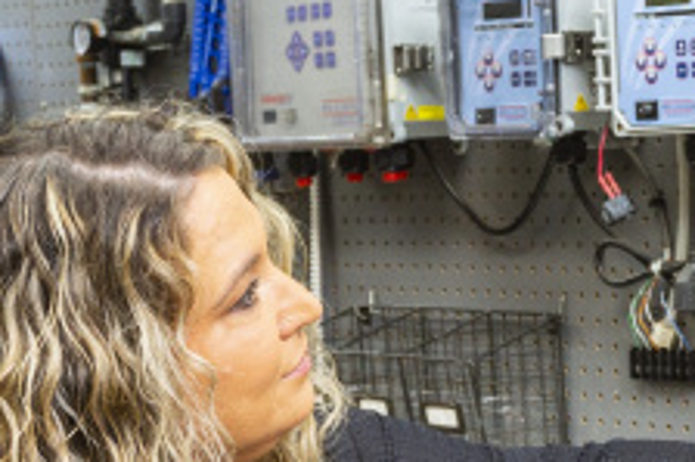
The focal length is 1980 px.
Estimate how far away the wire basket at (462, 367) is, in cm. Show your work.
Edge pixels: (336, 371), (565, 380)
Physical span ≈ 29.4 cm
Span in pixels = sqrt((565 - 336)^2 + (380 - 371)^2) = 229 px
Depth = focal length * physical span / span in pixels = 1980 * 29.4 / 229 = 254.2 cm
